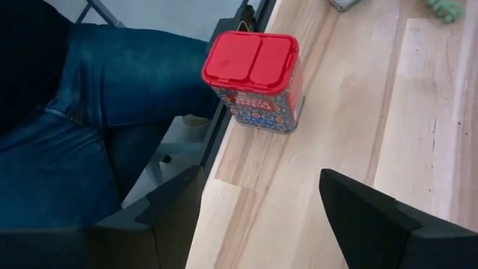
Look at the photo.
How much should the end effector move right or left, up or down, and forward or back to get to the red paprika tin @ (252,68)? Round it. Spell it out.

Left: zero centimetres, up: four centimetres, forward: eight centimetres.

